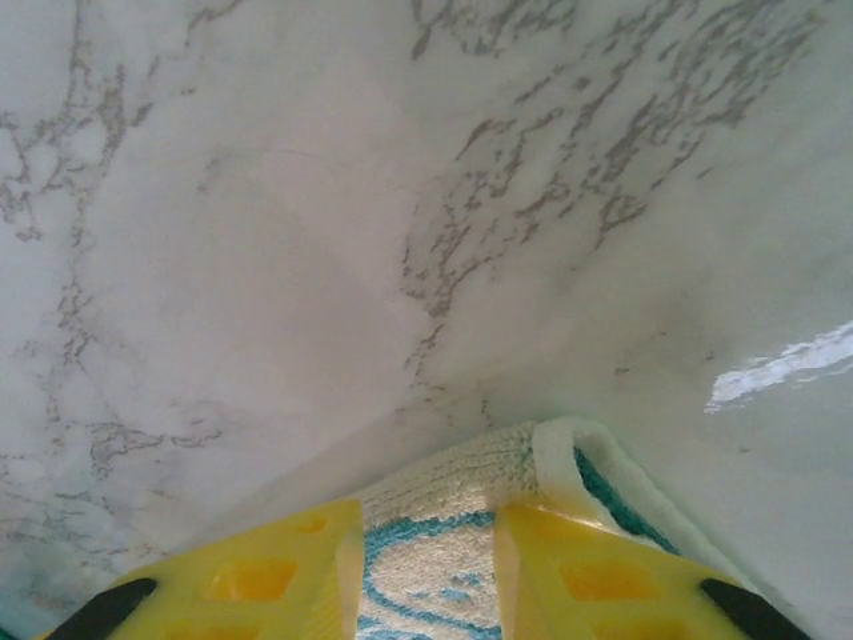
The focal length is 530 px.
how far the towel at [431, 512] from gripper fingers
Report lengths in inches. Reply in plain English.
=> Around 0.3 inches, I'd say.
